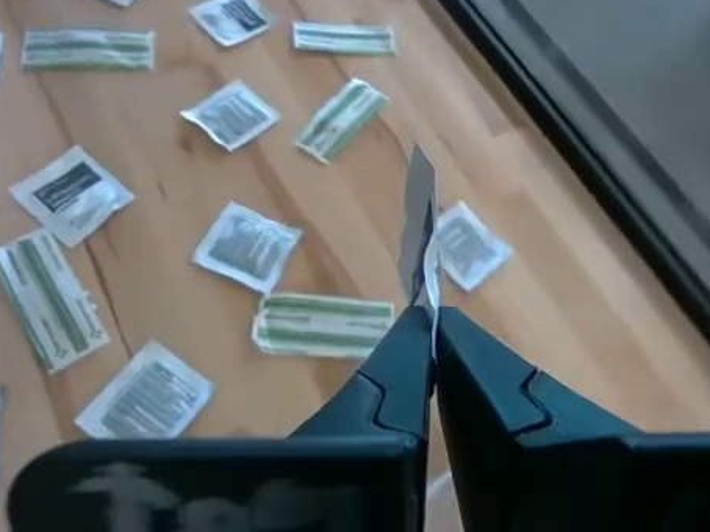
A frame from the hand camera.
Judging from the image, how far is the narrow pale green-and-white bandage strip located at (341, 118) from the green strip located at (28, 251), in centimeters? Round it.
23 centimeters
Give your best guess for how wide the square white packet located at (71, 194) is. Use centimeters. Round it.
5 centimeters
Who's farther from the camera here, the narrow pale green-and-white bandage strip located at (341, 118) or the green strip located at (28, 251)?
the narrow pale green-and-white bandage strip
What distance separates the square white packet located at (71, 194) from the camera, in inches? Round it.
13 inches
